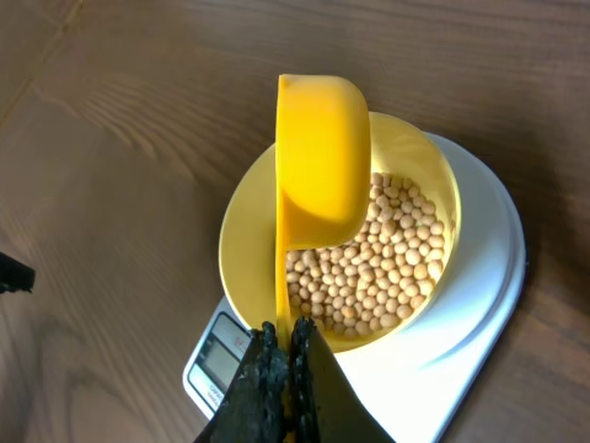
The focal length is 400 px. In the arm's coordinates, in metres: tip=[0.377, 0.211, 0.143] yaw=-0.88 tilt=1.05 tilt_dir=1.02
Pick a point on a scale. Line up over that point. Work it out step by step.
Scale: pixel (411, 373)
Where the gripper would land: (406, 409)
Error right in the image: about 0.005 m
Error up in the image: about 0.017 m
Image right, in the arm's axes = (cos(yaw), sin(yaw)) = (cos(-0.88), sin(-0.88)) = (0.637, -0.771)
Image up, in the arm's axes = (-sin(yaw), cos(yaw)) = (0.771, 0.637)
Move = error right * image right + error up * image up = 0.005 * (0.637, -0.771) + 0.017 * (0.771, 0.637) = (0.016, 0.007) m
New position = tip + move = (0.377, 0.211) + (0.016, 0.007) = (0.393, 0.218) m
Distance to move = sqrt(0.016^2 + 0.007^2) = 0.017 m
Lined up to begin with (within 0.02 m)? 0.017 < 0.02, so yes
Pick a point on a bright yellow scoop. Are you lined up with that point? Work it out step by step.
Bright yellow scoop: pixel (323, 147)
Where the gripper would land: (406, 409)
Error right in the image: about 0.018 m, ignoring height (the point only appears left of the landing spot because of the viewpoint)
Error up in the image: about 0.058 m
Image right, in the arm's axes = (cos(yaw), sin(yaw)) = (cos(-0.88), sin(-0.88)) = (0.637, -0.771)
Image up, in the arm's axes = (-sin(yaw), cos(yaw)) = (0.771, 0.637)
Move = error right * image right + error up * image up = 0.018 * (0.637, -0.771) + 0.058 * (0.771, 0.637) = (0.056, 0.023) m
New position = tip + move = (0.377, 0.211) + (0.056, 0.023) = (0.433, 0.234) m
Distance to move = sqrt(0.056^2 + 0.023^2) = 0.061 m
Lined up (within 0.02 m)? 0.061 >= 0.02, so no
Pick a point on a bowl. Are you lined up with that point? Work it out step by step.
Bowl: pixel (406, 155)
Where the gripper would land: (406, 409)
Error right in the image: about 0.030 m
Error up in the image: about 0.105 m
Image right, in the arm's axes = (cos(yaw), sin(yaw)) = (cos(-0.88), sin(-0.88)) = (0.637, -0.771)
Image up, in the arm's axes = (-sin(yaw), cos(yaw)) = (0.771, 0.637)
Move = error right * image right + error up * image up = 0.030 * (0.637, -0.771) + 0.105 * (0.771, 0.637) = (0.100, 0.044) m
New position = tip + move = (0.377, 0.211) + (0.100, 0.044) = (0.477, 0.255) m
Distance to move = sqrt(0.100^2 + 0.044^2) = 0.109 m
Lined up (within 0.02 m)? 0.109 >= 0.02, so no
